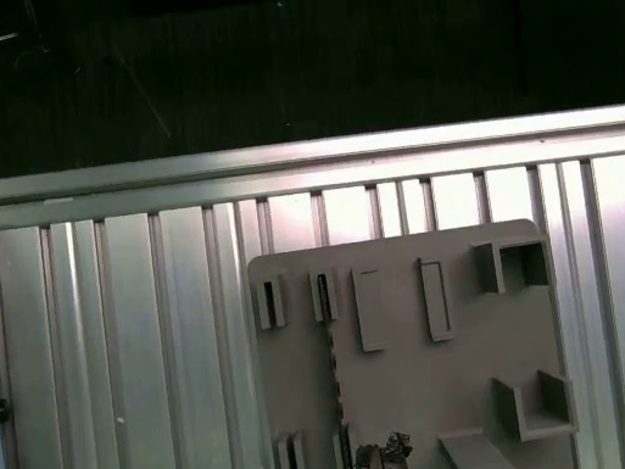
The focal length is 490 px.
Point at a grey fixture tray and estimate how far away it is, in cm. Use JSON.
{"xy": [439, 319], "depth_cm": 33.1}
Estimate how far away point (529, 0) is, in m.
1.124
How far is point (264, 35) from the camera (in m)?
1.116
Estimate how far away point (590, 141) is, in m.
0.353
